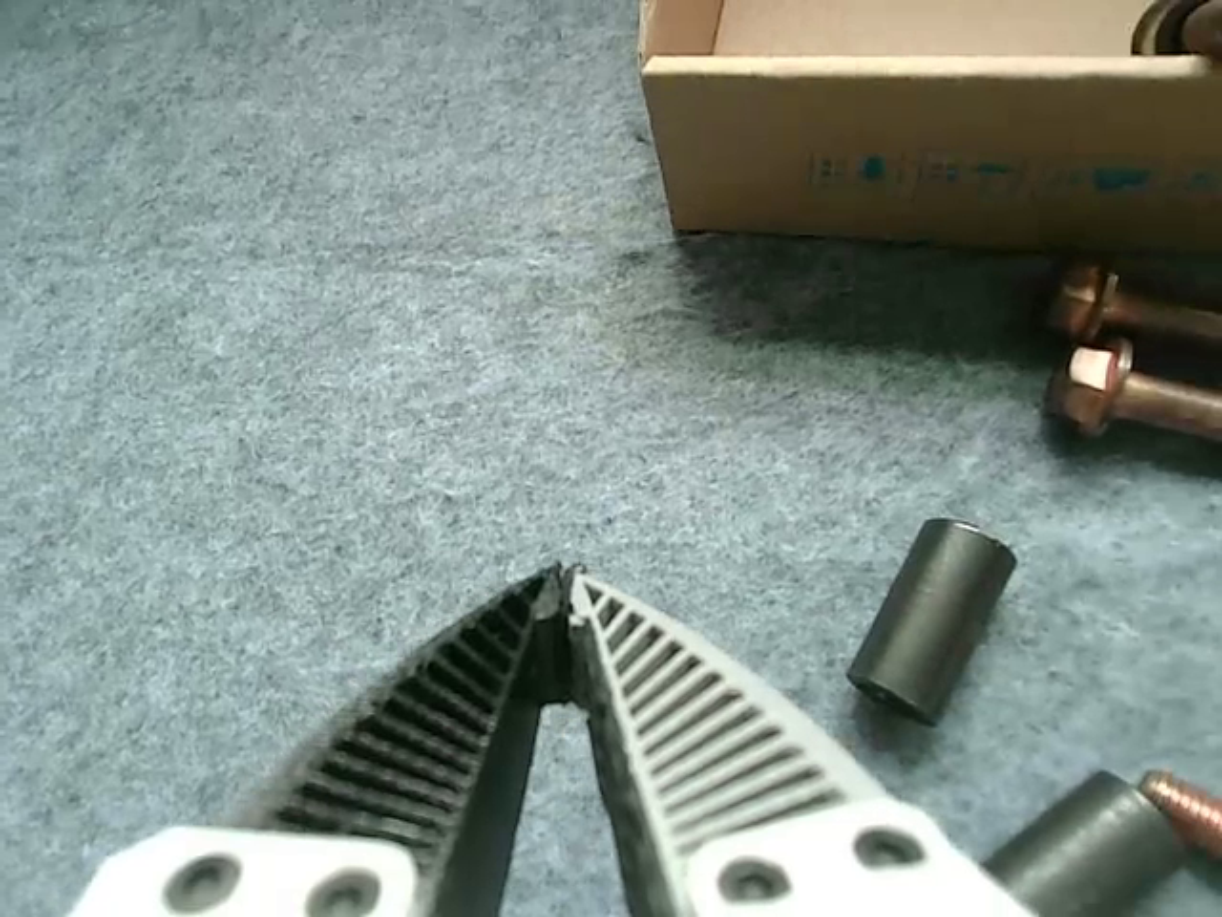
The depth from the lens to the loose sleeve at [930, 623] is 151mm.
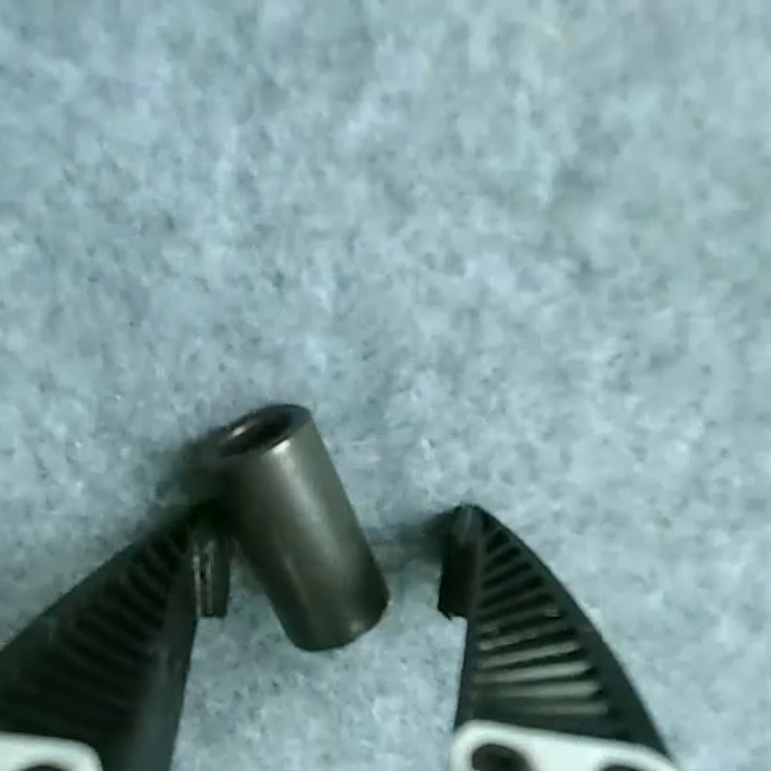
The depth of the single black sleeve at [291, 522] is 101mm.
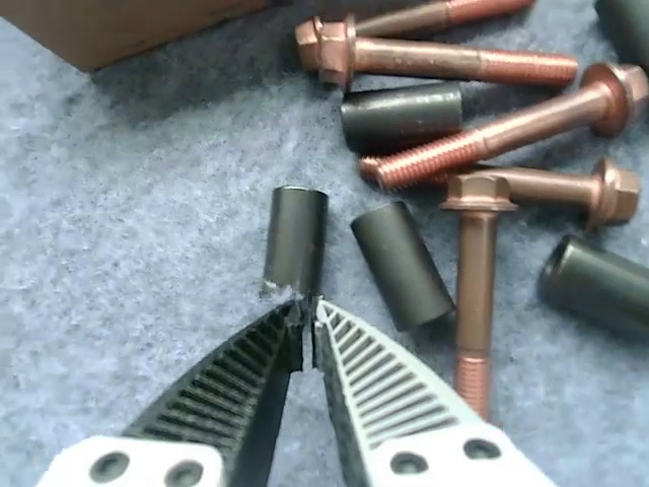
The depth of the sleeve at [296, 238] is 132mm.
